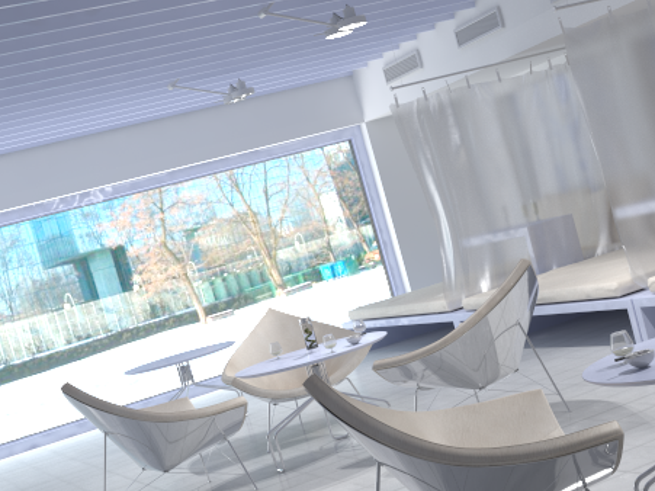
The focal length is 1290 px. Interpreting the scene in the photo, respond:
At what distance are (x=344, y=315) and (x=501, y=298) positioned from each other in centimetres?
801

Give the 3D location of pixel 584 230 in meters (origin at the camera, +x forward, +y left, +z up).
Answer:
(9.72, -1.95, 0.12)

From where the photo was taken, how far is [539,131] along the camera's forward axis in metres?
9.66

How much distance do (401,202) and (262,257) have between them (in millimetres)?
1993

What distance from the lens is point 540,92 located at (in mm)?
9677

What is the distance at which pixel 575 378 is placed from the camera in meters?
6.89

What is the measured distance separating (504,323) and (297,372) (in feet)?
6.95

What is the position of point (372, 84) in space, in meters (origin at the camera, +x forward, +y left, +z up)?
(11.87, -0.42, 1.46)

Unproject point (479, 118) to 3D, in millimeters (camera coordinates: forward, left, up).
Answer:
(9483, -1120, 928)

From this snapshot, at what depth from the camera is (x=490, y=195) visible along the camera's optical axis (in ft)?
31.0

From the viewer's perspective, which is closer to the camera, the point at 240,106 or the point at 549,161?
the point at 549,161

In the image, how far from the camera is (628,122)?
7314mm

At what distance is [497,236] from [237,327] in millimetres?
4650

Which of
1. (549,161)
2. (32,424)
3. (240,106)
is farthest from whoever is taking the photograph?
(32,424)

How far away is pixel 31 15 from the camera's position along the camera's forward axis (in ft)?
20.4

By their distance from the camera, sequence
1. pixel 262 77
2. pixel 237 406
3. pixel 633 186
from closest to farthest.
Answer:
1. pixel 237 406
2. pixel 633 186
3. pixel 262 77

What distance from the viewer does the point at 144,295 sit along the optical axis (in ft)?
43.0

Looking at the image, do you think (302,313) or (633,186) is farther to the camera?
(302,313)

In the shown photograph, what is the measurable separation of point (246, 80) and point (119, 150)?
55.8 inches

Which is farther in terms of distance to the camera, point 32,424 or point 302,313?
point 302,313

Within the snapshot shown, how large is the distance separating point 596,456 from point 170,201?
1035cm

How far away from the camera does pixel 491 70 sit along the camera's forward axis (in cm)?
1039

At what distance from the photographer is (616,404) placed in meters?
5.87
